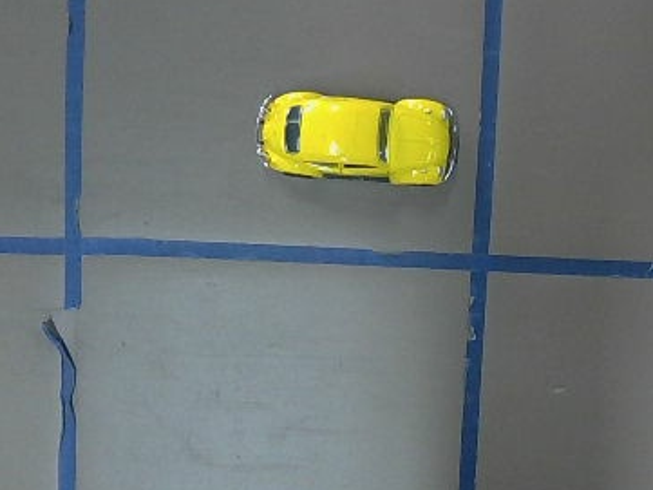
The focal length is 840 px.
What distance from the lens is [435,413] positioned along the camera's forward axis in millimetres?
493

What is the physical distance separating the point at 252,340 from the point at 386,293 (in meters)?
0.085

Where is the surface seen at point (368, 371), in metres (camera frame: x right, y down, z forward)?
(0.025, 0.076, 0.496)

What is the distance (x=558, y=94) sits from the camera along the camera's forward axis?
484mm

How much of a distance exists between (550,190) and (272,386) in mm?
202

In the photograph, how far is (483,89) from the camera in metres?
0.488

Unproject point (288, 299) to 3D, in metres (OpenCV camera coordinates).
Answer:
(-0.022, 0.032, 0.499)

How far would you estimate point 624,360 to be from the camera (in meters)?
0.484

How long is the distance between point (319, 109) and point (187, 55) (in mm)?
95

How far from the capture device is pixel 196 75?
1.641ft

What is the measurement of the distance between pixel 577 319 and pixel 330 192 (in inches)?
6.48

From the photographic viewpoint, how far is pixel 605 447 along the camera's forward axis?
485mm

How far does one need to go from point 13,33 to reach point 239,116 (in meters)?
0.139

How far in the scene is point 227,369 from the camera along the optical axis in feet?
1.646

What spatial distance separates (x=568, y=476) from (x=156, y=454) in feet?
0.816

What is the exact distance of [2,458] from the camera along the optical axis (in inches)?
20.17

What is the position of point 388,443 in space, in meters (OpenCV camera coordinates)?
(0.037, 0.120, 0.495)

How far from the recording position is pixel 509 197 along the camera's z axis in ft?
1.601
